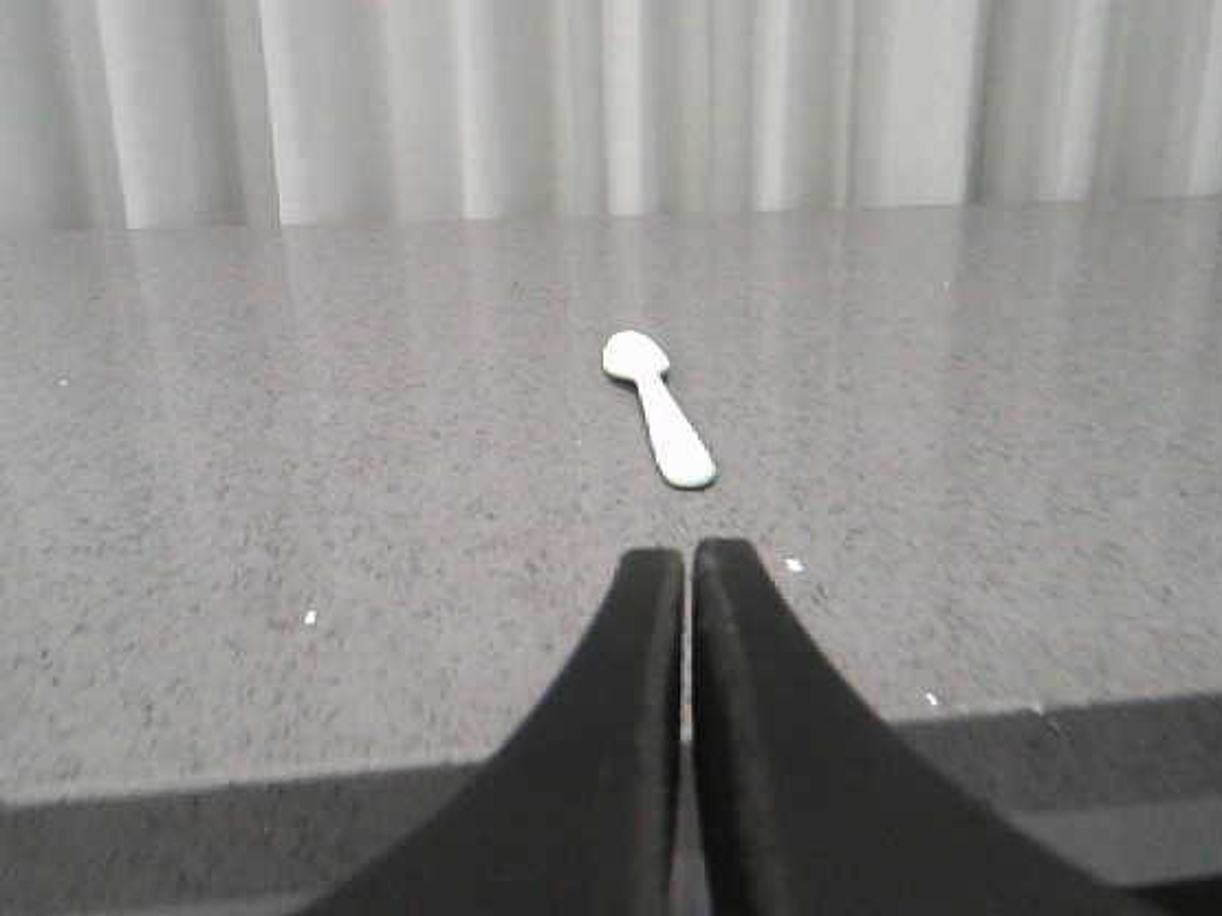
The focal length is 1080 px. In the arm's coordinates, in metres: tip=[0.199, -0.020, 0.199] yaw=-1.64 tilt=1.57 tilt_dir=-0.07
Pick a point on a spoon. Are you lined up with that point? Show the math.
Spoon: at (633, 355)
Going straight down, the gripper lands: below the picture
Error right in the picture ≈ -0.015 m
Error up in the picture ≈ 0.400 m
Picture right, in the arm's axes = (cos(yaw), sin(yaw)) = (cos(-1.64), sin(-1.64)) = (-0.069, -0.998)
Picture up, in the arm's axes = (-sin(yaw), cos(yaw)) = (0.998, -0.069)
Move = error right × picture right + error up × picture up = -0.015 × (-0.069, -0.998) + 0.400 × (0.998, -0.069) = (0.400, -0.013) m
Goal = tip + move = (0.199, -0.020) + (0.400, -0.013) = (0.599, -0.033) m
Distance to move = √(0.400² + (-0.013)²) = 0.400 m
Lined up (within 0.02 m)? 0.400 ≥ 0.02, so no
